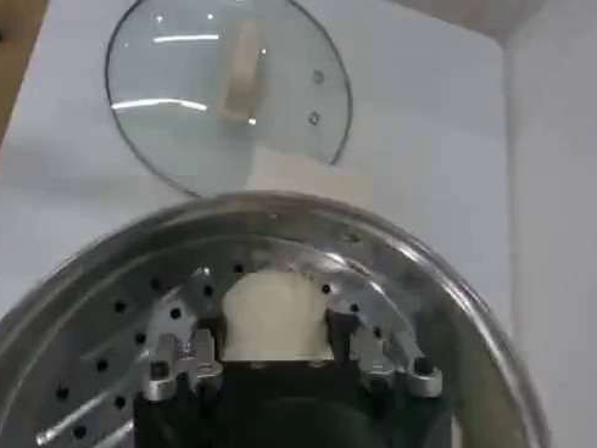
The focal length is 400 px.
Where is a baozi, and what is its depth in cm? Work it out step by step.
Location: (268, 315)
Endpoints: (225, 317), (326, 315)
Span in pixels = √((326 - 225)² + (317 - 315)²) = 101 px
True span ≈ 4.8 cm
Depth = focal length × true span / span in pixels = 400 × 4.8 / 101 = 19.0 cm
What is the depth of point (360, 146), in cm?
48.5
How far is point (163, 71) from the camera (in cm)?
45.3
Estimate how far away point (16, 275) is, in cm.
36.8
